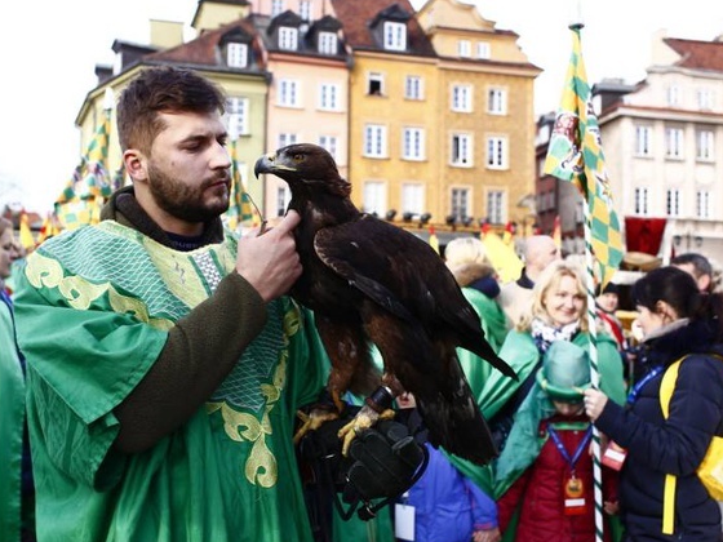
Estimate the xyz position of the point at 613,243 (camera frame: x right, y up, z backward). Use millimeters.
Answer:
(1444, 159, -4689)

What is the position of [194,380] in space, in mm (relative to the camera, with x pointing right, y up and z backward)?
(-378, -247, -1824)

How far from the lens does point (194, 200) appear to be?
215 cm

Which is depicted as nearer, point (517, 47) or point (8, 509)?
point (8, 509)

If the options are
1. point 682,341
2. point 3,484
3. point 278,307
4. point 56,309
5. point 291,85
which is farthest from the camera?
point 291,85

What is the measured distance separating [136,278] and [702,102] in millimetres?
43024

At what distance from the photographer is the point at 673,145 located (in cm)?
3972

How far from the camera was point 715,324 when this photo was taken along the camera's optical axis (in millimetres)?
4006

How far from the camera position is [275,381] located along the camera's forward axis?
2.17 metres

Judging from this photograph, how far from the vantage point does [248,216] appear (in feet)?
35.8

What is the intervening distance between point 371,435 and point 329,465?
0.25m

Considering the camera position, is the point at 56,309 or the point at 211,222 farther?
the point at 211,222

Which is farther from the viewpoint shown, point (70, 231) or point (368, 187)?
point (368, 187)

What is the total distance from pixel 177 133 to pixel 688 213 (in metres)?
41.1

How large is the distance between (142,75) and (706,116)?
42.2 m

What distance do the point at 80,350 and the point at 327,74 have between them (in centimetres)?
3465

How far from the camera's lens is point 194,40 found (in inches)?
1416

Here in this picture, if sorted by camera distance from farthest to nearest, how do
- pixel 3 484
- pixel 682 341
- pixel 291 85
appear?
pixel 291 85
pixel 3 484
pixel 682 341

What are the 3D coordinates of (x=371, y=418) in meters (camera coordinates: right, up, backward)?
(0.02, -0.37, -2.03)

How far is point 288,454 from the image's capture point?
2.16 m

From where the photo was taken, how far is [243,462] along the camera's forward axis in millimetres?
2013

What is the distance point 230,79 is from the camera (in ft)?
112

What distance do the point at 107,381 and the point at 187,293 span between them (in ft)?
1.31
